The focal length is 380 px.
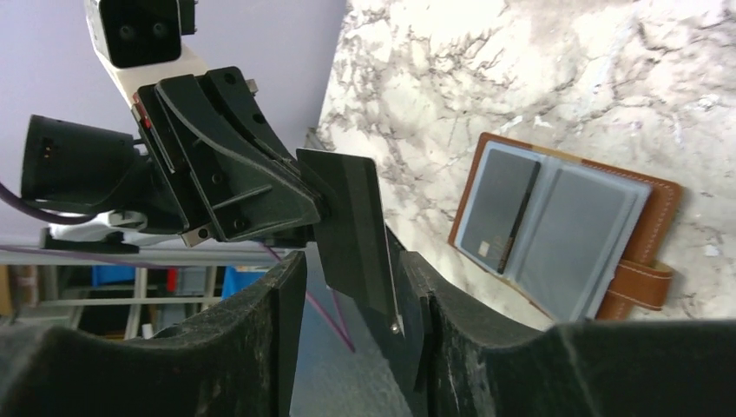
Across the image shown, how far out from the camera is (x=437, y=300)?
0.304 ft

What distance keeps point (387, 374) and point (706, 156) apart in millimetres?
357

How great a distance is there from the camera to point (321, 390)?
0.602m

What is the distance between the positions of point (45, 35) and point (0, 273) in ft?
6.512

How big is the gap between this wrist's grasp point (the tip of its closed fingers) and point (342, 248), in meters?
0.046

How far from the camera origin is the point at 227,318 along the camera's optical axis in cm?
8.1

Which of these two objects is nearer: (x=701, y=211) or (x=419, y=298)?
(x=419, y=298)

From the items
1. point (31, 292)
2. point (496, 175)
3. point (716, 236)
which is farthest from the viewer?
point (31, 292)

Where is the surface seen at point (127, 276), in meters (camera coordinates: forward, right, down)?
(2.249, -1.471, 0.396)

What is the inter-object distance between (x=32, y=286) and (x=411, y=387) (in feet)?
8.055

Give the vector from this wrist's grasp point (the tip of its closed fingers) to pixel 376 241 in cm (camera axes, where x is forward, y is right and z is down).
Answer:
(2.4, 0.9, -0.5)

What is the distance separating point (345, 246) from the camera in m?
0.191

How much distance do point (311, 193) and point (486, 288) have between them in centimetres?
18.7

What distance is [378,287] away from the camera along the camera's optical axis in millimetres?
185

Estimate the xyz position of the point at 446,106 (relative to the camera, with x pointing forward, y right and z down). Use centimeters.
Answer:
(37.0, 7.4, -10.3)

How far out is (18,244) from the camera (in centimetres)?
66.1

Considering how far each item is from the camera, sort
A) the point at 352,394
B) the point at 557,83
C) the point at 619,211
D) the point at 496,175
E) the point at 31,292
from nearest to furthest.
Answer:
1. the point at 619,211
2. the point at 557,83
3. the point at 496,175
4. the point at 352,394
5. the point at 31,292

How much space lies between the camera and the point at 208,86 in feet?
0.738

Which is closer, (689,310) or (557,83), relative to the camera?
(689,310)

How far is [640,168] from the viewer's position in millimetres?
209

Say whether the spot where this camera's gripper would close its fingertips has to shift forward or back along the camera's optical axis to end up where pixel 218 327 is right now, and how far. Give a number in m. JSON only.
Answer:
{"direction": "back", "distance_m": 0.075}

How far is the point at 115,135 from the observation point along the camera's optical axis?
0.267 m

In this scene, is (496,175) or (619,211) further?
(496,175)

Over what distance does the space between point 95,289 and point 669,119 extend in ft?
8.998

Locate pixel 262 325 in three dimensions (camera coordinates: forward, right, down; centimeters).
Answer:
(8.7, -2.5, 2.7)

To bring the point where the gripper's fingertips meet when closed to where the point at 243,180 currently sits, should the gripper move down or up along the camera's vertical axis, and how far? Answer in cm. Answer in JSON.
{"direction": "up", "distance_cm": 3.6}

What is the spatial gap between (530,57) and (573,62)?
3.8 centimetres
